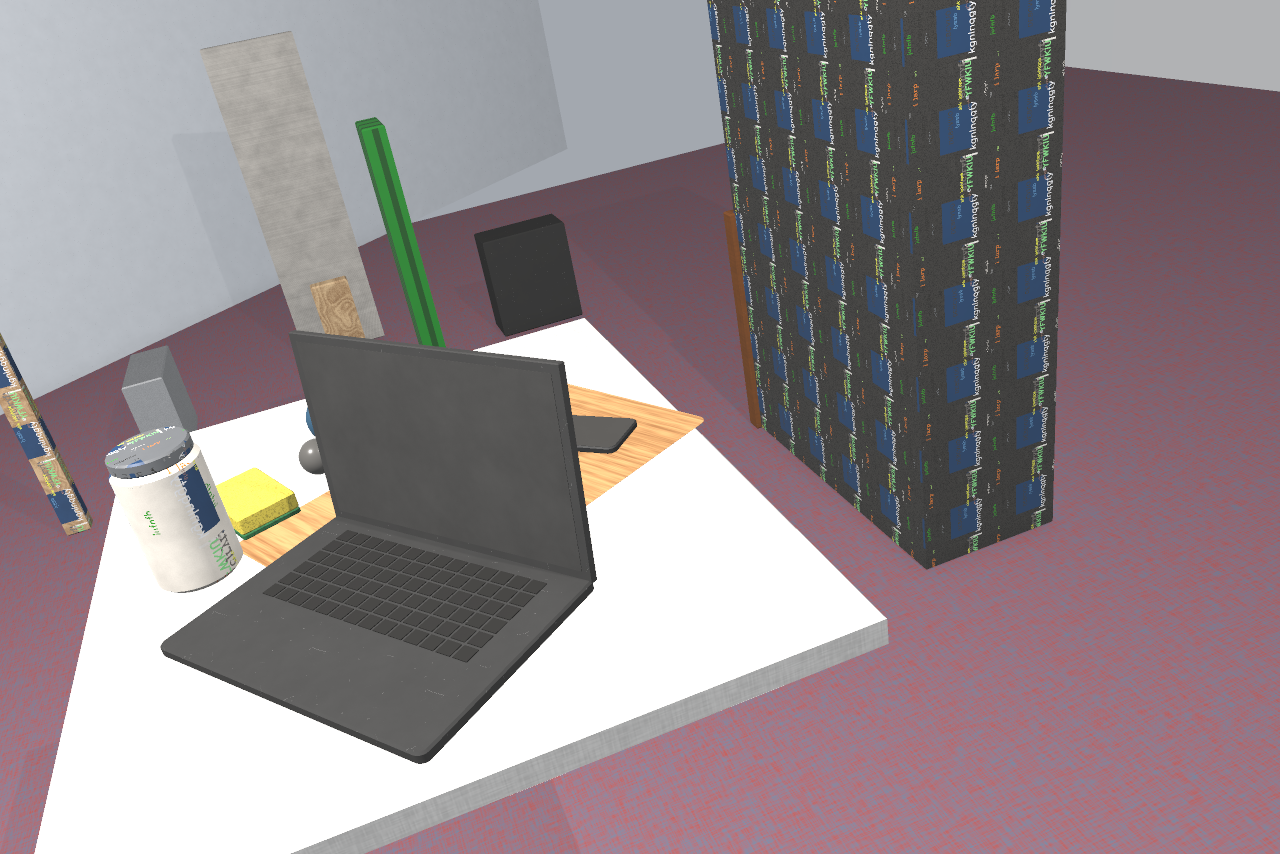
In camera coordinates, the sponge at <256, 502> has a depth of 111 centimeters.
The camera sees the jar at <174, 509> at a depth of 97 centimeters.
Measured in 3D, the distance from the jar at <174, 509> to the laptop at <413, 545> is 23 centimeters.
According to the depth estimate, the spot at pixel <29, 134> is 383 centimeters from the camera.
